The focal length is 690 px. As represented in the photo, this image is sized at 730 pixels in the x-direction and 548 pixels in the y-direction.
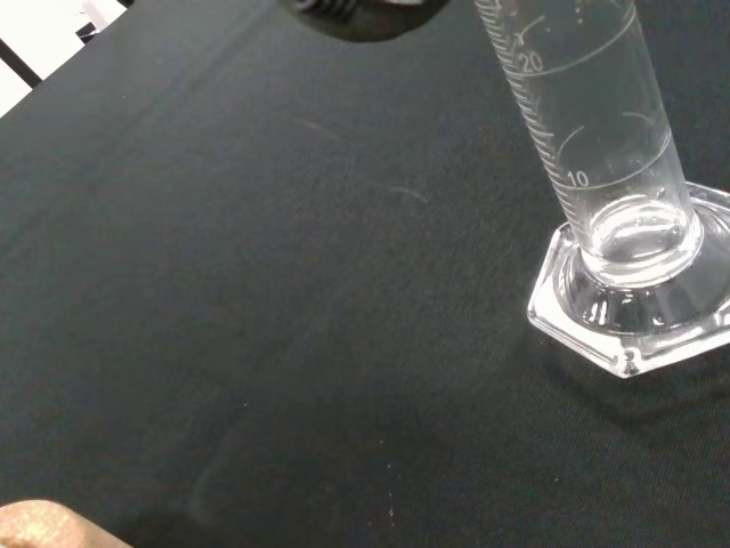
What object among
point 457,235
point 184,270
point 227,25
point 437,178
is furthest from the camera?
point 227,25

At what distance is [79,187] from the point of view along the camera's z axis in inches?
16.38

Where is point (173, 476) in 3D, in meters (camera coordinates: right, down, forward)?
(-0.060, 0.063, 0.218)

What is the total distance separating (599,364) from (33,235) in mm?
334

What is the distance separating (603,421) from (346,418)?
7.2cm

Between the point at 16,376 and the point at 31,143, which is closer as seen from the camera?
the point at 16,376

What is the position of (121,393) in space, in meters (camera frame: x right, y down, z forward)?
(-0.091, 0.044, 0.259)

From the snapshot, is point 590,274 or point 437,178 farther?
point 437,178

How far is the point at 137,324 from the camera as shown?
0.286 meters

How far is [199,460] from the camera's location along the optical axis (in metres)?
0.218

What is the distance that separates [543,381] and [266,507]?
0.083 meters

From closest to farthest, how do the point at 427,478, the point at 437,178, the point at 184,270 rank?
the point at 427,478 < the point at 437,178 < the point at 184,270

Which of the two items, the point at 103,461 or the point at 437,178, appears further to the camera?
the point at 437,178

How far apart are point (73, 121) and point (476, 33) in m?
0.319

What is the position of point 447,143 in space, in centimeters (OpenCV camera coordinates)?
(3.2, -5.2, 27.7)

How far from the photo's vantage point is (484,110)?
11.09 inches

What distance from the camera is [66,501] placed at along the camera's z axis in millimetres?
232

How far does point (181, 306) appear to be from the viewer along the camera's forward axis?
0.921 ft

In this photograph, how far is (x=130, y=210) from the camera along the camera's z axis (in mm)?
364

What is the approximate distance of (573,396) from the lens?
175 mm

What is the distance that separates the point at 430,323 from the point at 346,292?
0.040 m

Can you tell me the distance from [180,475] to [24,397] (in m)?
0.108

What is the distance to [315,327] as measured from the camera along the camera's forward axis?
23.6 centimetres
